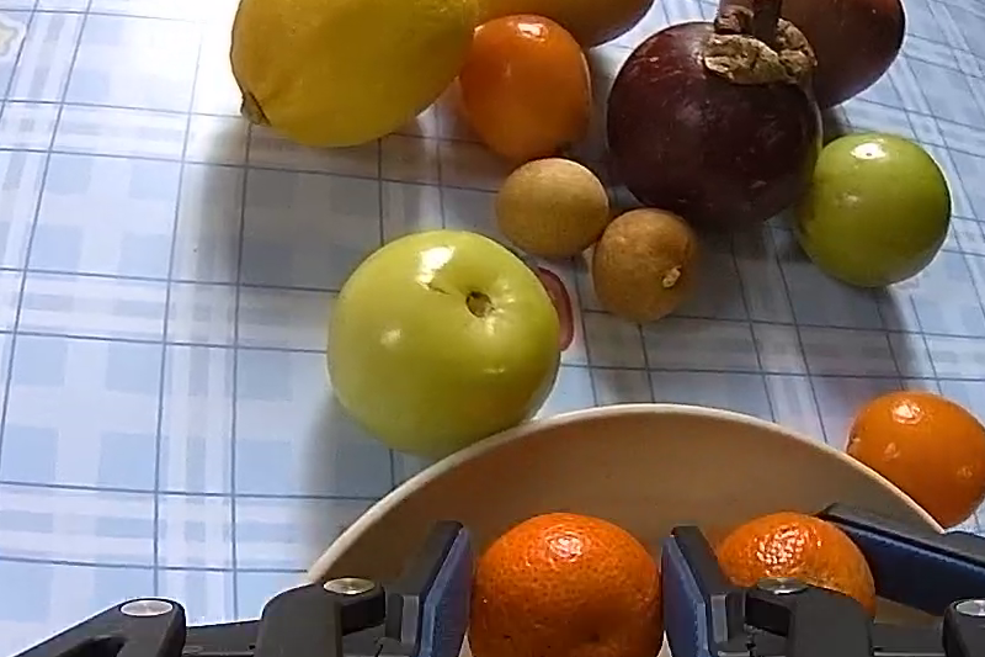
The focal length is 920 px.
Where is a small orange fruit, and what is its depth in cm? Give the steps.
Location: (526, 85)
Edge pixels: (509, 164), (545, 18)
Apparent size = sqrt((545 - 509)^2 + (164 - 18)^2) = 150 px
Actual size: about 3.9 cm
Distance from the camera = focal length * actual size / apparent size = 920 * 3.9 / 150 = 23.9 cm
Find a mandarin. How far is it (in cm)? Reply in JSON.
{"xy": [565, 609], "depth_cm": 12.6}
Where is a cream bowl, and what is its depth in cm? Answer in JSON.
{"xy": [643, 449], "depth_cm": 18.2}
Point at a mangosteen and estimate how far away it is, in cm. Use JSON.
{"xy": [717, 122], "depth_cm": 21.8}
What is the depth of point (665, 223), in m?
0.222
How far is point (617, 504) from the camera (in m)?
0.182
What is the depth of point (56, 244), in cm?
18.8
